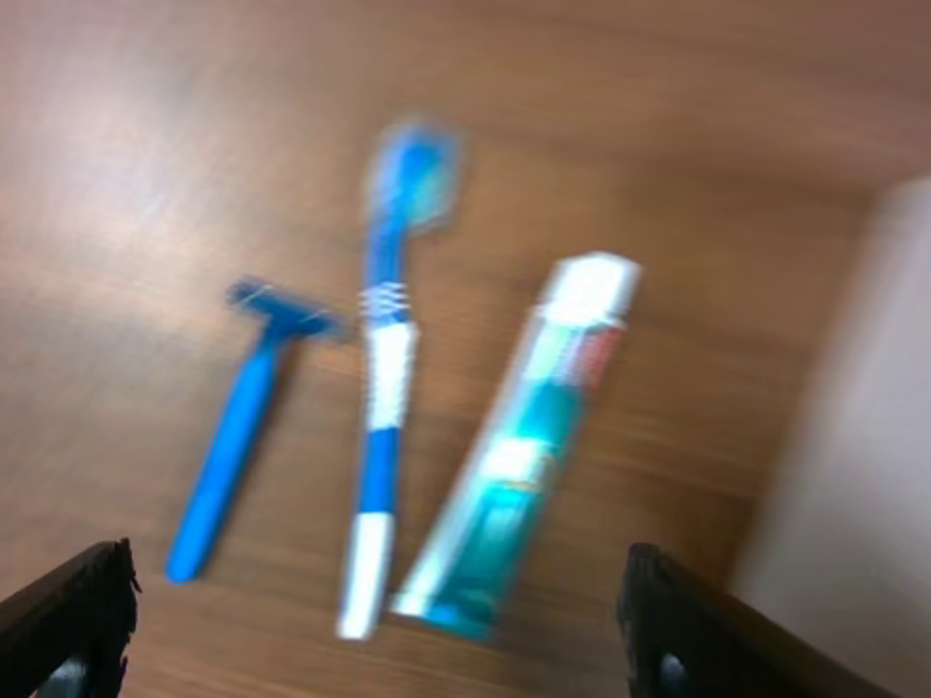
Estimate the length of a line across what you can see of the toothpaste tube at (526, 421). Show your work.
True span ≈ 14.6 cm
Edge pixels: (438, 626), (600, 252)
Span in the image = √((600 − 438)² + (626 − 252)²) = 408 px
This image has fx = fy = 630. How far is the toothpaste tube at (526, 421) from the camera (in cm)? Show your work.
Distance = focal length × true span ÷ span in the image = 630 × 14.6 ÷ 408 = 22.5 cm
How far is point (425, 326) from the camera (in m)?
0.235
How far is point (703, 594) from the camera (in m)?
0.074
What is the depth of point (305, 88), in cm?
23.5
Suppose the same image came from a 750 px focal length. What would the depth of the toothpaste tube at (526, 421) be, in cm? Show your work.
Distance = focal length × true span ÷ span in the image = 750 × 14.6 ÷ 408 = 26.8 cm
